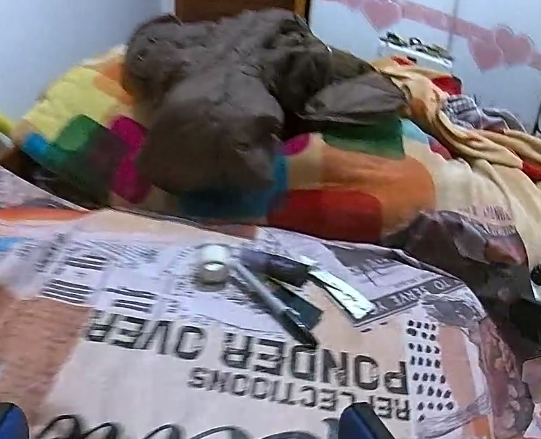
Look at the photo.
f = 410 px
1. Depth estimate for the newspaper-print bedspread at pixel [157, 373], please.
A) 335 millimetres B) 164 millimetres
A) 335 millimetres
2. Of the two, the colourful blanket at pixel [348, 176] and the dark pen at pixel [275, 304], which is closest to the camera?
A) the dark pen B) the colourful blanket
A) the dark pen
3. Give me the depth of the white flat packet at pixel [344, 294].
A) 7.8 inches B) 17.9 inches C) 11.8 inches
B) 17.9 inches
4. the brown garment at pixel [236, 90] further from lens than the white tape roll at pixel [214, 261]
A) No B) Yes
B) Yes
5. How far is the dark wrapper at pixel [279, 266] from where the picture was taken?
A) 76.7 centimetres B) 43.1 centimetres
B) 43.1 centimetres
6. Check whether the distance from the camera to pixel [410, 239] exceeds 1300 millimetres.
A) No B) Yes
A) No
